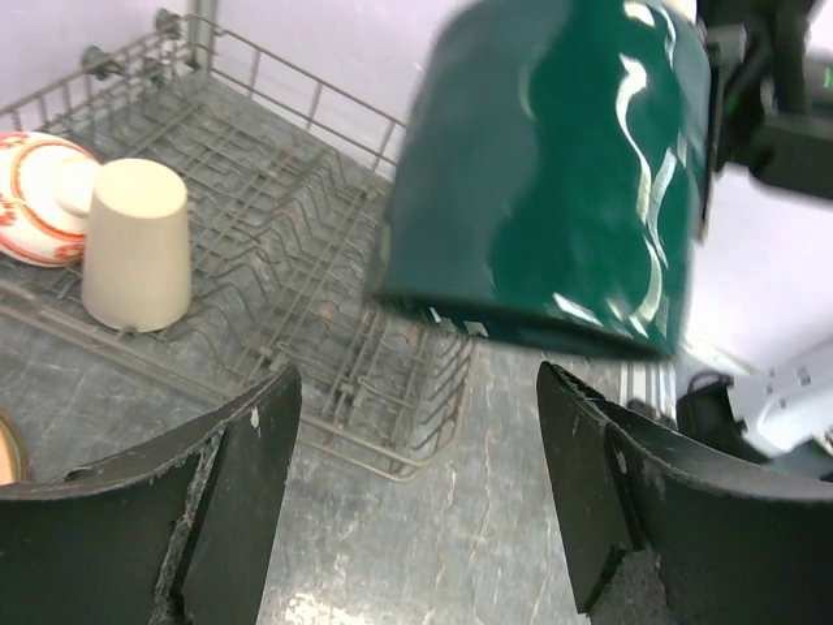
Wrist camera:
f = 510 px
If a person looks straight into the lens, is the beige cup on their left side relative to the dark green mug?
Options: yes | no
no
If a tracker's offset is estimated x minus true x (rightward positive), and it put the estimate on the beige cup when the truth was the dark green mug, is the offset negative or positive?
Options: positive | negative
negative
